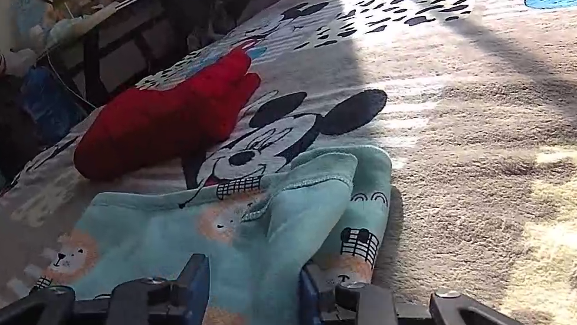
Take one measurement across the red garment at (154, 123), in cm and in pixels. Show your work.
Actual span ~ 23.6 cm
Edges: (74, 154), (259, 84)
Span in the image = sqrt((259 - 74)**2 + (154 - 84)**2) = 198 px
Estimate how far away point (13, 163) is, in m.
1.18
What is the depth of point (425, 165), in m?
0.24
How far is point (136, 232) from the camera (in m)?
0.32
